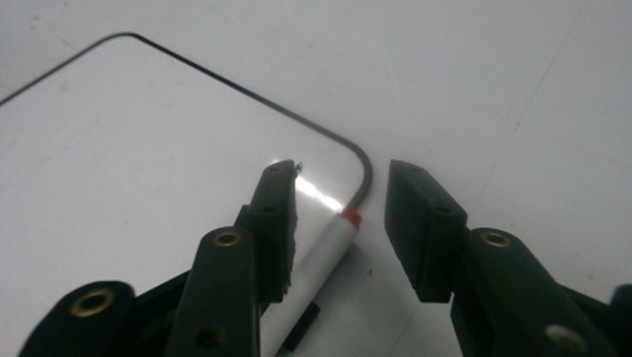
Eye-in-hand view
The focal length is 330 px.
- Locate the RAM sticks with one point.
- The camera can't see the RAM sticks from here.
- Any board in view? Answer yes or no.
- Yes
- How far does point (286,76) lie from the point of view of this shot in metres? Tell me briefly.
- About 0.180 m.
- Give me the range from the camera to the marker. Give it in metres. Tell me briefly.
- 0.107 m or so.
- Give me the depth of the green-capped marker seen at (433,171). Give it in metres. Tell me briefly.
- I don't see the green-capped marker anywhere in the frame.
